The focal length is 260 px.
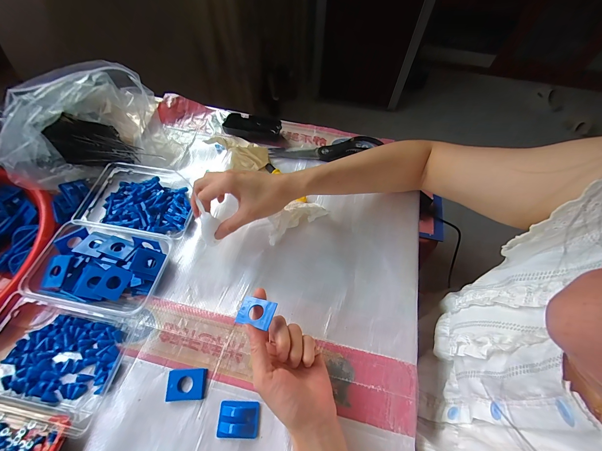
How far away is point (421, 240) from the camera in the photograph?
758mm

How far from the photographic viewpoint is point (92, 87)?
447 millimetres

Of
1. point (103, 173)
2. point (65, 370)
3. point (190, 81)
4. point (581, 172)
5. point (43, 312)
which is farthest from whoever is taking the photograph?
point (190, 81)

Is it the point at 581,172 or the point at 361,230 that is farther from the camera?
the point at 361,230

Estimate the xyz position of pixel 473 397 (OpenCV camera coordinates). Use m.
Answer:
(0.191, 0.191, 0.292)

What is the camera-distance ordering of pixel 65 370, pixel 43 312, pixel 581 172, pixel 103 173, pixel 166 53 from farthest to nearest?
pixel 166 53, pixel 103 173, pixel 43 312, pixel 65 370, pixel 581 172

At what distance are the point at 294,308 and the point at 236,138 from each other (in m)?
0.340

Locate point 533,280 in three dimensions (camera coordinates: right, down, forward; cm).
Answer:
(22.3, 5.3, 25.3)

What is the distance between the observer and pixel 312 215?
42.6 centimetres

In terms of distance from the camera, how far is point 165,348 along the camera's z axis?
1.097 feet

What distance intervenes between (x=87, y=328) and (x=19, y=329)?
0.099 metres

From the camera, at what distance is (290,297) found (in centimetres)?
37.1

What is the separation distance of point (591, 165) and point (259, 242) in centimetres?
39.0

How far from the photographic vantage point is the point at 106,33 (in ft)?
3.293

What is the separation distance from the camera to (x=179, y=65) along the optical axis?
1214 mm

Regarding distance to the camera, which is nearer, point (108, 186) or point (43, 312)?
point (43, 312)

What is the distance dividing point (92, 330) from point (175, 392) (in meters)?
0.138

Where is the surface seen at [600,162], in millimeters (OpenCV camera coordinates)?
(282, -59, 248)

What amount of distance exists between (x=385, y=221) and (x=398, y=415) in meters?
0.264

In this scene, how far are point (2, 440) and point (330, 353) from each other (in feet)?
1.214

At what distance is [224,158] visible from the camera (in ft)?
1.642

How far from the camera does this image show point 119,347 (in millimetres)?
335
